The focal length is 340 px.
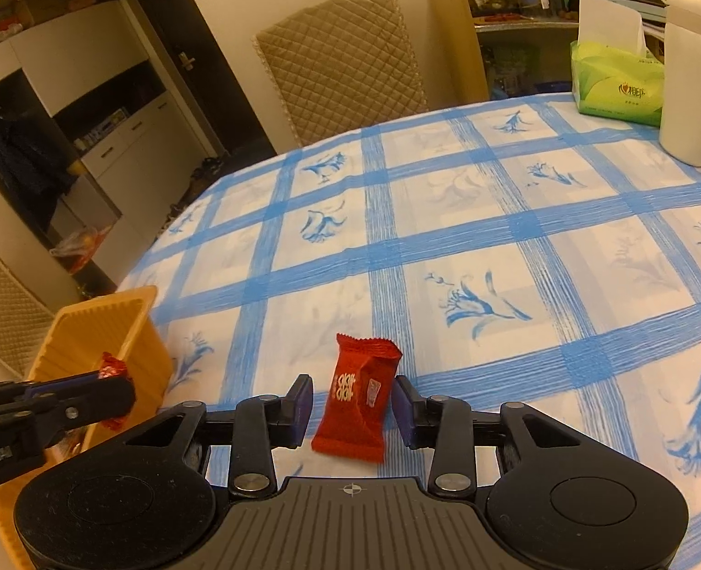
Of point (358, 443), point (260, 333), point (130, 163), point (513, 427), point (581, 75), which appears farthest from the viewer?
point (130, 163)

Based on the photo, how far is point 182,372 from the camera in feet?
0.832

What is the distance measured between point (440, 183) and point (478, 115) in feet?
0.520

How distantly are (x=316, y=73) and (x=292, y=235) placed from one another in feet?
2.629

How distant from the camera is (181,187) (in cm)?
242.9

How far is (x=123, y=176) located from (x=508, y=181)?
2.367m

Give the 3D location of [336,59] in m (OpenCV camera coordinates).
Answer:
(-0.042, -0.658, 0.843)

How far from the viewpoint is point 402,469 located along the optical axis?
153 millimetres

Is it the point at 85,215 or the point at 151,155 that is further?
the point at 151,155

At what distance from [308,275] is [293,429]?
0.191 meters

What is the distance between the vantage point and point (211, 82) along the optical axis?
96.36 inches

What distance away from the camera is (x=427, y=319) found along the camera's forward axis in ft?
0.688

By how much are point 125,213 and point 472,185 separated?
88.93 inches

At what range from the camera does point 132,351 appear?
20.3 centimetres

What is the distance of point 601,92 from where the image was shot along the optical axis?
0.890ft

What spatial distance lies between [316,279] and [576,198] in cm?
22.5

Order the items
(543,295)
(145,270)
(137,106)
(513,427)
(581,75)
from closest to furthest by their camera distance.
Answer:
(513,427), (543,295), (581,75), (145,270), (137,106)

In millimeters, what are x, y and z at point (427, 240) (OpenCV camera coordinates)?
(58, -34, 255)

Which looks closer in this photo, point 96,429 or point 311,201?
point 96,429

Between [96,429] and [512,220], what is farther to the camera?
[512,220]

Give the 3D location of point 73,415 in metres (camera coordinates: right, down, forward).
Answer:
(-0.118, 0.053, 0.102)

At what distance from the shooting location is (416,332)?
0.677 ft

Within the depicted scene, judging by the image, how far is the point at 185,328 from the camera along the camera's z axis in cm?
28.9
